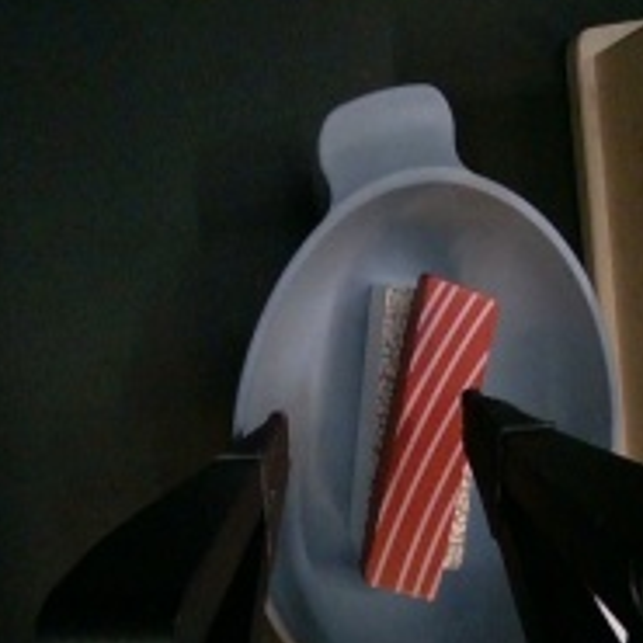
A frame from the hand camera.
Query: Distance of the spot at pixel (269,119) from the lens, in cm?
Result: Around 21.0cm.
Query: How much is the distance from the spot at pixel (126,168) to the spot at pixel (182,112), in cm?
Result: It comes to 2.5cm.
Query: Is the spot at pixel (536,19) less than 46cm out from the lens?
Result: Yep
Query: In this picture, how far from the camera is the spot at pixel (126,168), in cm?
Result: I'd say 20.6cm.
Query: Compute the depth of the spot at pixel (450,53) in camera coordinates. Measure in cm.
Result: About 21.5cm.
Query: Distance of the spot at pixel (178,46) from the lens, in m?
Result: It's roughly 0.206m from the lens.
